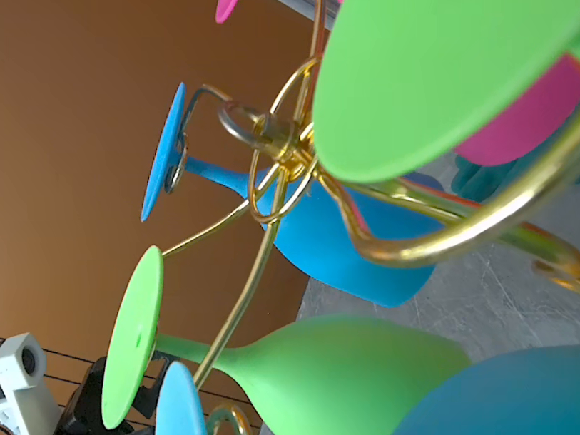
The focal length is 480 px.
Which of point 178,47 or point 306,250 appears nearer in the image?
point 306,250

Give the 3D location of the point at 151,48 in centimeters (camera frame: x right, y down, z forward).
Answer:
(-21.1, -23.2, 71.5)

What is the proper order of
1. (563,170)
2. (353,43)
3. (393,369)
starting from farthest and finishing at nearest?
(393,369) > (353,43) > (563,170)

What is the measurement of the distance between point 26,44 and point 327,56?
2.222 ft

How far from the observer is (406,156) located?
69mm

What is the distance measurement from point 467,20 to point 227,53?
738 millimetres

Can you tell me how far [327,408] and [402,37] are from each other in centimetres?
16.8

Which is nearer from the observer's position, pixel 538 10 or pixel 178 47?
pixel 538 10

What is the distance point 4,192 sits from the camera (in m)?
0.627

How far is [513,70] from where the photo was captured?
0.061 meters

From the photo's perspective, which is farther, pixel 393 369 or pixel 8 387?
pixel 8 387

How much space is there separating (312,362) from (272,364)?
0.062 ft

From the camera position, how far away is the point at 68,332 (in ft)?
2.191

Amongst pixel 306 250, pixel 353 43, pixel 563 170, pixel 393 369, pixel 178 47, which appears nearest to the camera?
pixel 563 170

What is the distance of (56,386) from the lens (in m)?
0.662

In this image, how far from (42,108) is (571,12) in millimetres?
712

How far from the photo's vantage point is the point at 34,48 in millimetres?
643

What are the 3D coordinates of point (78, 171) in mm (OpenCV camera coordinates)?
(-312, -62, 671)

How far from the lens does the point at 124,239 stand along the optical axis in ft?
2.301

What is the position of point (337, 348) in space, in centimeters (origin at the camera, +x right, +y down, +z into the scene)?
(2.1, 5.9, 23.0)

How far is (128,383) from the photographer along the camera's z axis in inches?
7.30

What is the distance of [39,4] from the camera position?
64.4 centimetres

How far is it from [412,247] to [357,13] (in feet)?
0.170
